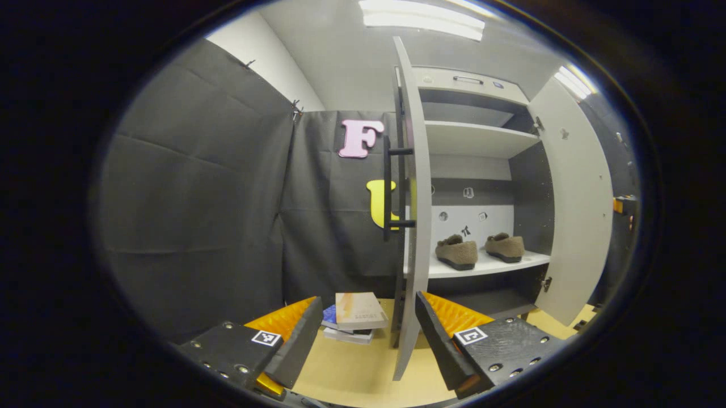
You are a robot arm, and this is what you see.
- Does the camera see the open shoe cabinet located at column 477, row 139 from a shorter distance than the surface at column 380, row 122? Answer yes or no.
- yes
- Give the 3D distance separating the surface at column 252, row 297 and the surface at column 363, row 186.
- about 92.6cm
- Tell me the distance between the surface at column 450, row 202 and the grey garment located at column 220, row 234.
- grey garment not visible
